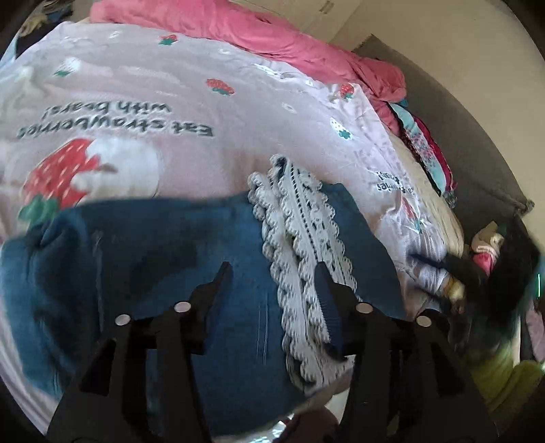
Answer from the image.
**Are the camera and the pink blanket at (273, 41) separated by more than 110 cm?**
No

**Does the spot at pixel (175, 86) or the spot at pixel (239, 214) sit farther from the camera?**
The spot at pixel (175, 86)

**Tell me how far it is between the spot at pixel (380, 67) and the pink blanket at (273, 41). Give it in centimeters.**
90.0 cm

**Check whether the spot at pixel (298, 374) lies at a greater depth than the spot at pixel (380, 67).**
No

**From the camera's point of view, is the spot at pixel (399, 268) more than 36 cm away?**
No

